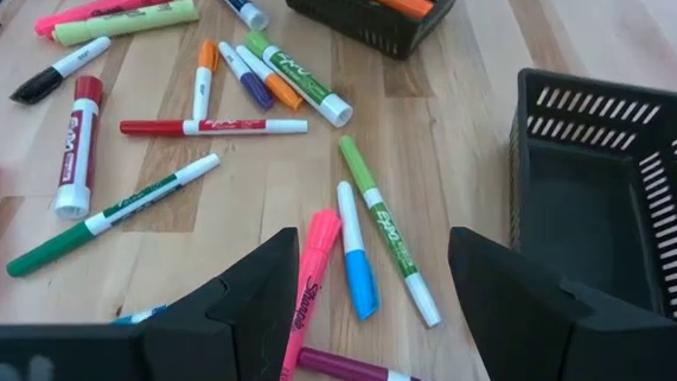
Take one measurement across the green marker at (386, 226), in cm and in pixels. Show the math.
Physical span ≈ 13.6 cm
Opposite edges: (342, 136), (435, 324)
Apparent span = sqrt((435 - 342)^2 + (324 - 136)^2) = 210 px
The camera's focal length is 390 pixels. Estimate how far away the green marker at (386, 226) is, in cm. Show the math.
Depth = focal length * physical span / apparent span = 390 * 13.6 / 210 = 25.3 cm
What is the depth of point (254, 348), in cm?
6.8
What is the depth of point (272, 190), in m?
0.260
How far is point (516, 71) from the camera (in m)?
0.323
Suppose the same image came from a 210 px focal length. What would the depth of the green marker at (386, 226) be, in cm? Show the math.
Depth = focal length * physical span / apparent span = 210 * 13.6 / 210 = 13.6 cm
